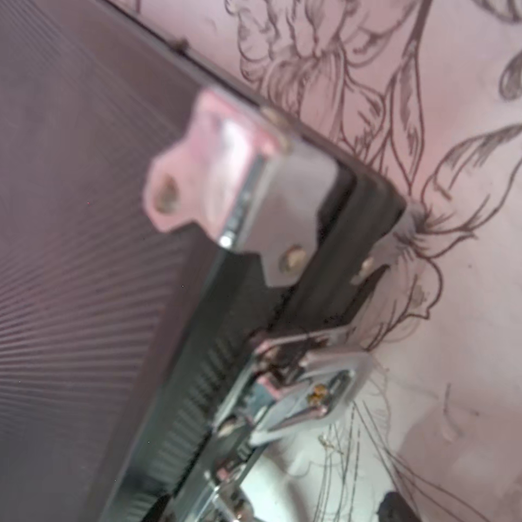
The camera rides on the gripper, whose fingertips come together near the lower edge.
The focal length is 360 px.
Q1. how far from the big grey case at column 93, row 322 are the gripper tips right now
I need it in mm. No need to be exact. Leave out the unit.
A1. 65

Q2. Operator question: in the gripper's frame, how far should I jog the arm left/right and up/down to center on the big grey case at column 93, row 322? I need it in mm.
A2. 43 to the left, then 48 up

